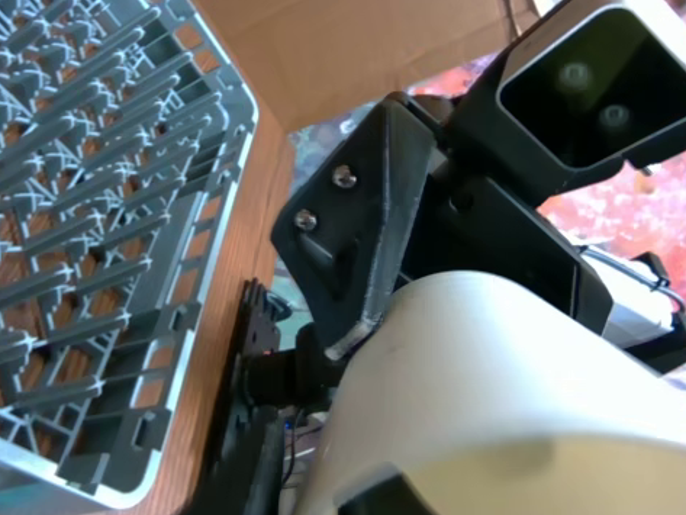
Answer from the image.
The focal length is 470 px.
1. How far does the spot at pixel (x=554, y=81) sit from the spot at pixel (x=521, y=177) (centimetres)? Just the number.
3.4
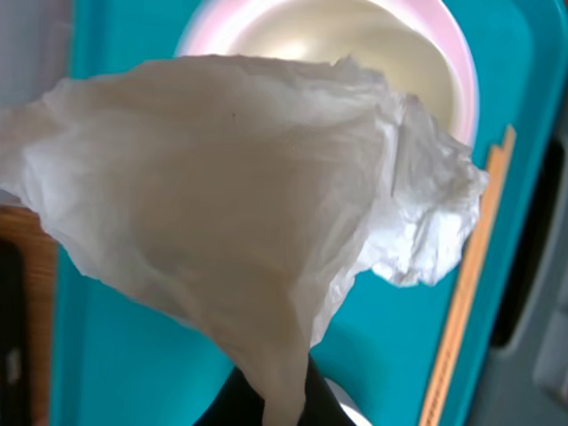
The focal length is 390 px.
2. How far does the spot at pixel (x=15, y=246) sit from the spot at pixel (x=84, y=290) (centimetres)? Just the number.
5.6
